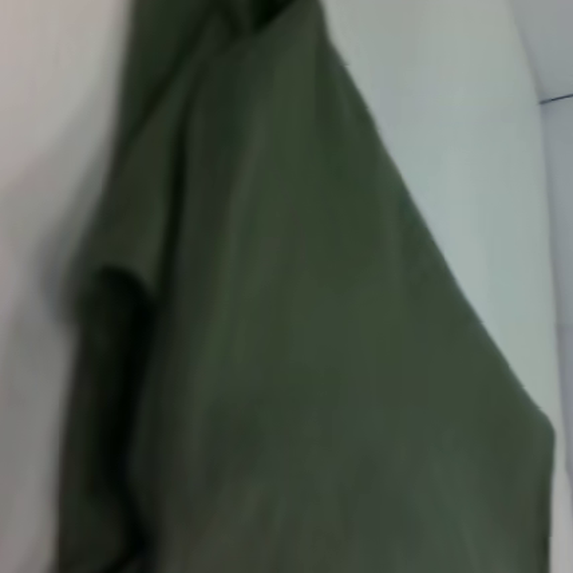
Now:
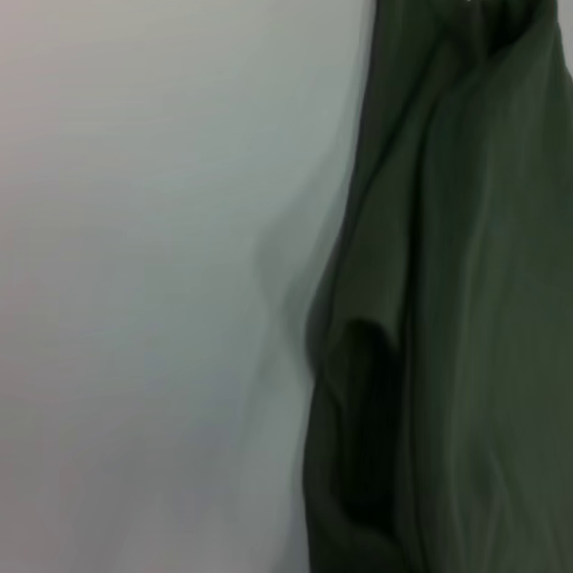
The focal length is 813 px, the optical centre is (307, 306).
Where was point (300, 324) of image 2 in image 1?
[55, 275]
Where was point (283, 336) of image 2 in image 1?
[33, 286]
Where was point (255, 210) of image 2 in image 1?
out of view
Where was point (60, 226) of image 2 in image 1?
out of view
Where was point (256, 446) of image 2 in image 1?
[0, 400]
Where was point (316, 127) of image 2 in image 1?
[71, 72]
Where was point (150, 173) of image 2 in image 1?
out of view
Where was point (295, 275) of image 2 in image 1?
[47, 223]
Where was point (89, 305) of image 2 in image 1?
out of view
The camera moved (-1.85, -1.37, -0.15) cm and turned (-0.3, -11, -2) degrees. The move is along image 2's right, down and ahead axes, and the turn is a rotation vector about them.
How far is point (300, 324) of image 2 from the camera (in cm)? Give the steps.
In image 1: (55, 275)
Lens distortion: small
With the camera's turn undone = (55, 275) rotated by (0.3, 11, 2) degrees = (220, 266)
Disparity in x = 220 - 300 = -80 px
Pixels from centre = 220 - 307 = -87 px
Depth = (focal length * move right - pixels from centre * move ahead) / disparity = (813 * (-1.85) - (-87) * (-0.15)) / (-80) = (-1504.05 - 13.05) / (-80) = -1517.1 / (-80) = 19.0 cm
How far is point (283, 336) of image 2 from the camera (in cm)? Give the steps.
In image 1: (33, 286)
Lens distortion: small
With the camera's turn undone = (33, 286) rotated by (0.3, 11, 2) degrees = (199, 276)
Disparity in x = 199 - 283 = -84 px
Pixels from centre = 199 - 307 = -108 px
Depth = (focal length * move right - pixels from centre * move ahead) / disparity = (813 * (-1.85) - (-108) * (-0.15)) / (-84) = (-1504.05 - 16.2) / (-84) = -1520.25 / (-84) = 18.1 cm
